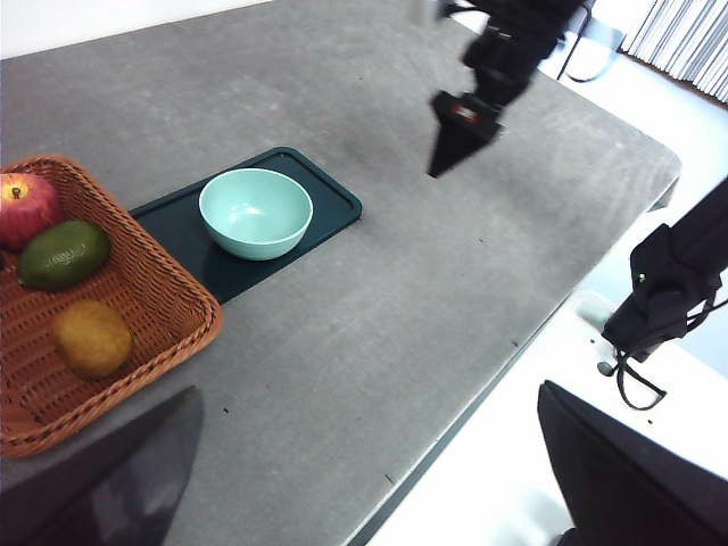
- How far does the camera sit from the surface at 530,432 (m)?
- 0.518 m.
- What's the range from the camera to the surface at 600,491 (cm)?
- 9.5 cm.
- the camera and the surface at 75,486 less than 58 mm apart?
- No.
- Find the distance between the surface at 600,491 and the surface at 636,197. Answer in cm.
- 85.3 cm.
